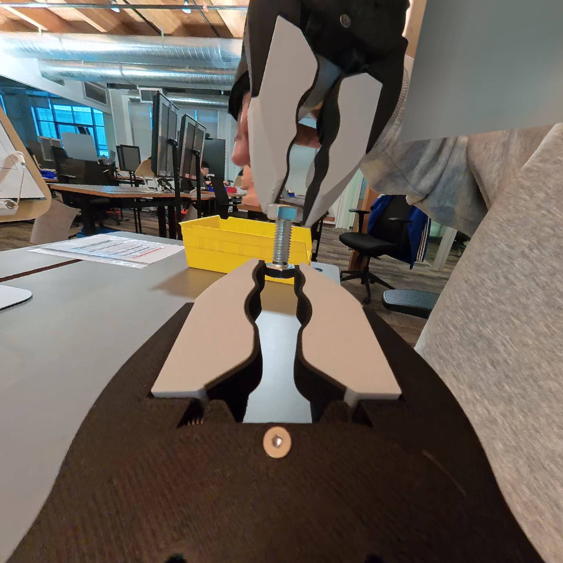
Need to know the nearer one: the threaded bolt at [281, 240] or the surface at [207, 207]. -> The threaded bolt at [281, 240]
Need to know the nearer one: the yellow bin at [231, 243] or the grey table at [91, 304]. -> The grey table
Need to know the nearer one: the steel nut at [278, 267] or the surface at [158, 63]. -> The steel nut at [278, 267]
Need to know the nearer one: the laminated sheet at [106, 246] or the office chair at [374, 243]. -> The laminated sheet
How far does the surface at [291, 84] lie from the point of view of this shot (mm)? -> 122 millimeters
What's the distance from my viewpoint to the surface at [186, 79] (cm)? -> 467.5 centimeters
